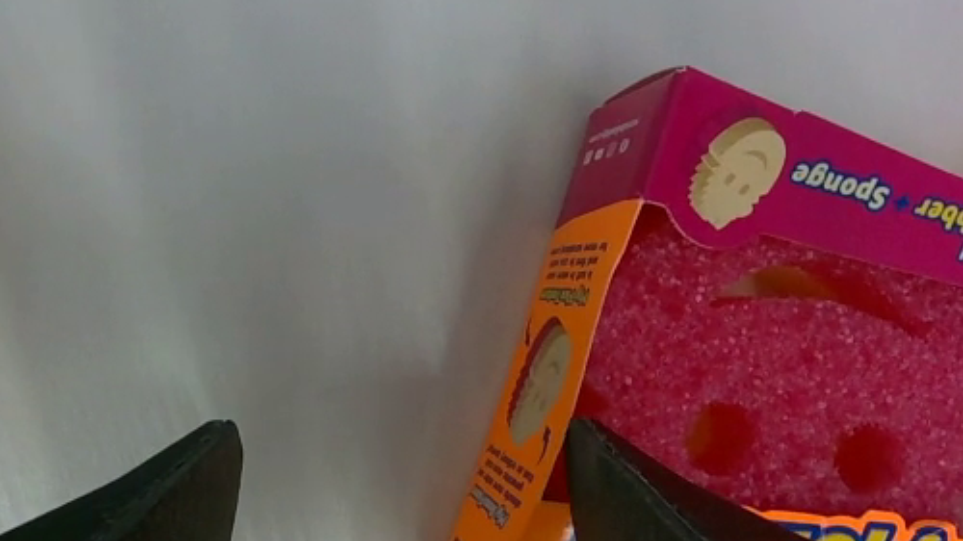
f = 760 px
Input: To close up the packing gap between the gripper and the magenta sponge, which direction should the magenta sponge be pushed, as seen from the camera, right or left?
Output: left
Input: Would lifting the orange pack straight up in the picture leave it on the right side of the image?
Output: yes
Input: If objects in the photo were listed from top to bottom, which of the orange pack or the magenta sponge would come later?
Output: the magenta sponge
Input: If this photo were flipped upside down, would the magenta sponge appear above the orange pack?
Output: yes
